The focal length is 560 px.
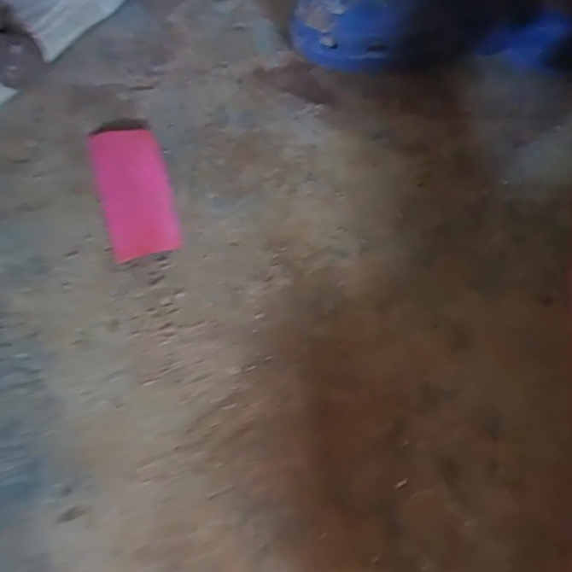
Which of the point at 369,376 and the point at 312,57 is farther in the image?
the point at 312,57

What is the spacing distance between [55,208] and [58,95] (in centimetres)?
10.4

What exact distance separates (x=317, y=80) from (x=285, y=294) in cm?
19.5

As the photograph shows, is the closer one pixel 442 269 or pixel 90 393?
pixel 90 393

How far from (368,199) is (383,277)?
0.209ft

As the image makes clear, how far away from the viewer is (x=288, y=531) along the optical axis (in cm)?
29.4

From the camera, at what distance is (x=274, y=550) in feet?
0.951

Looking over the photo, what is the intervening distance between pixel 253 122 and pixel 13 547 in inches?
12.34

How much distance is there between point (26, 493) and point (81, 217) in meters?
0.174

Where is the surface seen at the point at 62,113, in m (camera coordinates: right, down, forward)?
(-0.166, -0.129, 0.416)

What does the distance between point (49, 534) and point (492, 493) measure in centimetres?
23.6

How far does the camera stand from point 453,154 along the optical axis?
16.60 inches

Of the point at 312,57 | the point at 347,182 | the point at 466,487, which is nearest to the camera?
the point at 466,487

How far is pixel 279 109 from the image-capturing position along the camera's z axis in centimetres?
43.4

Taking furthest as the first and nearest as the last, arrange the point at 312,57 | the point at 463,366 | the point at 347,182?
the point at 312,57
the point at 347,182
the point at 463,366

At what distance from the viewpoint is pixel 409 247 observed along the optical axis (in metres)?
0.378

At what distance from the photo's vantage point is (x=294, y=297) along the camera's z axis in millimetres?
357

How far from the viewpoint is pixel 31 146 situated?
0.403 m

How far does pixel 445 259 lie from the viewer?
376 millimetres

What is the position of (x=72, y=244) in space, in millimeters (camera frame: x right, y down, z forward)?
(-139, -27, 365)

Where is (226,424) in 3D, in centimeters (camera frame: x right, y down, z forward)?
(-3.4, 7.9, 31.8)

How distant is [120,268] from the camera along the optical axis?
0.360 m

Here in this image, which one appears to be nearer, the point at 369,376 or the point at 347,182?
the point at 369,376
